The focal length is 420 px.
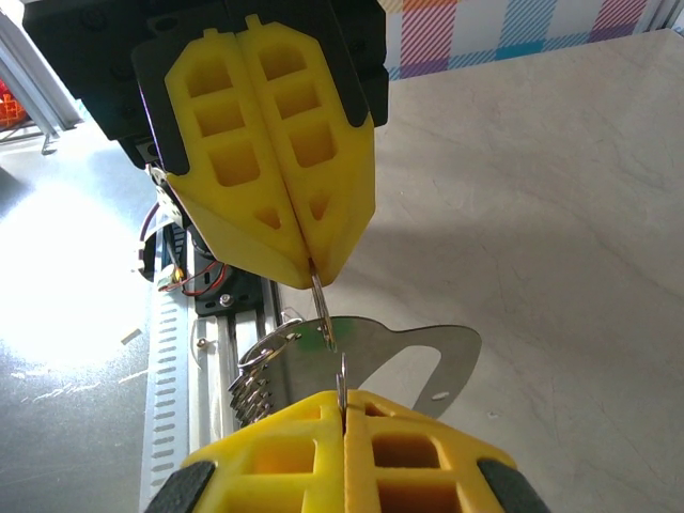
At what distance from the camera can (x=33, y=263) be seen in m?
0.493

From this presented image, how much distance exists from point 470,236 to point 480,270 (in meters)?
0.047

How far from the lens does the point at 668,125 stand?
0.554 meters

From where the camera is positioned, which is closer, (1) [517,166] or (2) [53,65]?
(2) [53,65]

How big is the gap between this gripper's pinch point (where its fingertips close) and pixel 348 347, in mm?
31

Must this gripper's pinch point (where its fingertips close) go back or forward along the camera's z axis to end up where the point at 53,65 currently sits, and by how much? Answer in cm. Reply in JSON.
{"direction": "forward", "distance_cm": 2.0}

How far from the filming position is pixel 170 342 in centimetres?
42.1

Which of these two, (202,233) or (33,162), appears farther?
(33,162)

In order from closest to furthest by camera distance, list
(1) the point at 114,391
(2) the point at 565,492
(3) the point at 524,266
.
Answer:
1. (2) the point at 565,492
2. (1) the point at 114,391
3. (3) the point at 524,266

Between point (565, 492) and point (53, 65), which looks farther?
point (565, 492)

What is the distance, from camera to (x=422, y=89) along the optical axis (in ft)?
2.108

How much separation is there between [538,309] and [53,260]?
0.543m

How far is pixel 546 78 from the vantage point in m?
0.635

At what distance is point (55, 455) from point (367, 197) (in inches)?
16.06

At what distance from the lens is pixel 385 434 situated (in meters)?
0.072

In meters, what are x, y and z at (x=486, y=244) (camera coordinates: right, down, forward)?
(0.165, -0.015, 0.462)

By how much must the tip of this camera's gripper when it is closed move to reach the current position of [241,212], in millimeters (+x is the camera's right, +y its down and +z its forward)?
(-23, -45, 0)

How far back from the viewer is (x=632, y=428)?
0.343 meters

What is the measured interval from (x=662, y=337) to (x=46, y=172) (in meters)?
0.767

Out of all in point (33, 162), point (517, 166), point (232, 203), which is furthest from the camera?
point (33, 162)

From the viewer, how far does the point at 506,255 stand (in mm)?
451

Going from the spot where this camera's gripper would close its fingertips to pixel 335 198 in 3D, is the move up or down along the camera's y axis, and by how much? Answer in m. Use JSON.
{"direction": "up", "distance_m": 0.049}

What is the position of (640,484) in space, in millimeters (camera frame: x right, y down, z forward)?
(233, 174, 320)

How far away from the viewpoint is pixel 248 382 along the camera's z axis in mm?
124

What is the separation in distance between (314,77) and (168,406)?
36.6cm

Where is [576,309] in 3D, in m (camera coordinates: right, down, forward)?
(0.235, 0.050, 0.408)

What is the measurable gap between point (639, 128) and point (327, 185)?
2.076 ft
